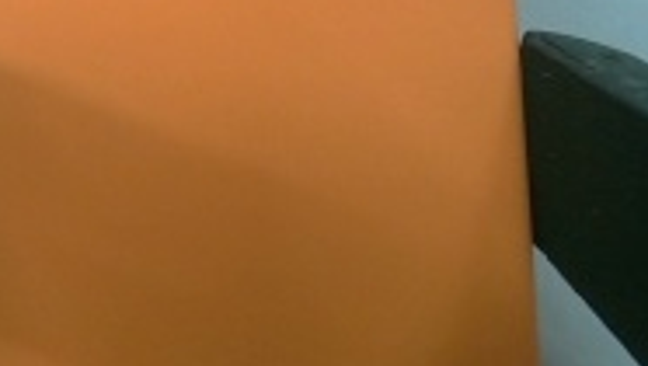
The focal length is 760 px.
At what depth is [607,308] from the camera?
88mm

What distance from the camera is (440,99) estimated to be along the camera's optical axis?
0.297ft

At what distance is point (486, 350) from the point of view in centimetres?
8.9

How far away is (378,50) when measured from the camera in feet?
0.293

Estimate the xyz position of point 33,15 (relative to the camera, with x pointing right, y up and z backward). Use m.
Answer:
(-0.033, 0.019, -0.081)

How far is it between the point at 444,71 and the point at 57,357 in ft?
0.179

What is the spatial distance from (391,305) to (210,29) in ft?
0.119

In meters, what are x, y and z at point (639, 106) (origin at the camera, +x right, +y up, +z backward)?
(0.029, 0.008, -0.080)

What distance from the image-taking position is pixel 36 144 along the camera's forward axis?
0.081 m

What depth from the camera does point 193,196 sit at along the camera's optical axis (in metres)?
0.084

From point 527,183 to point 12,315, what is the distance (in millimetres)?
60

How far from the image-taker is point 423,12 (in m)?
0.090

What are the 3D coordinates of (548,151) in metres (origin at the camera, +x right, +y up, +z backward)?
(0.024, 0.004, -0.092)

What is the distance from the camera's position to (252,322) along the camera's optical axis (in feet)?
0.276

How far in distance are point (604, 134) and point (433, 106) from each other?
0.017 metres

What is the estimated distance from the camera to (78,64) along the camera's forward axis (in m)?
0.081

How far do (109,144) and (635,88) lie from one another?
55mm

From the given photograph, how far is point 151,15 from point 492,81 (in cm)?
4.0
